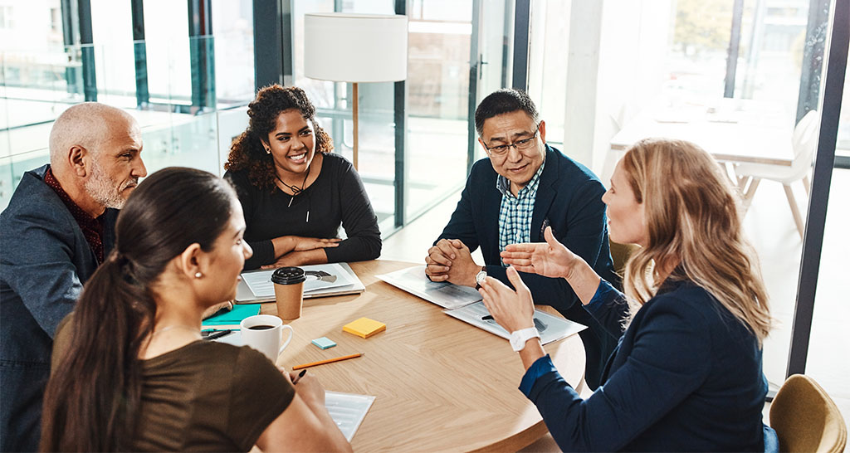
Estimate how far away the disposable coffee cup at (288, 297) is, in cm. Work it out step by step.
Opposite edges: (285, 266), (295, 320)
True size across the line of sight ≈ 14.8 cm
Apparent size = √((295 − 285)² + (320 − 266)²) = 55 px
Focal length ≈ 730 px
Distance from the camera = focal length × true size ÷ apparent size = 730 × 14.8 ÷ 55 = 196.4 cm
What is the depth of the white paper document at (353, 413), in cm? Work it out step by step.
Opposite edges: (350, 393), (350, 442)
True size across the line of sight ≈ 10.2 cm
Apparent size = 442 − 393 = 49 px
Distance from the camera = focal length × true size ÷ apparent size = 730 × 10.2 ÷ 49 = 152.0 cm
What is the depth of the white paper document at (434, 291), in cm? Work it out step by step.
Opposite edges: (376, 277), (480, 299)
True size across the line of sight ≈ 32.6 cm
Apparent size = √((480 − 376)² + (299 − 277)²) = 106 px
Distance from the camera = focal length × true size ÷ apparent size = 730 × 32.6 ÷ 106 = 224.5 cm
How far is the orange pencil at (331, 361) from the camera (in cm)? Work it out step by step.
Opposite edges: (291, 369), (363, 354)
True size across the line of sight ≈ 17.4 cm
Apparent size = √((363 − 291)² + (369 − 354)²) = 74 px
Distance from the camera = focal length × true size ÷ apparent size = 730 × 17.4 ÷ 74 = 171.6 cm
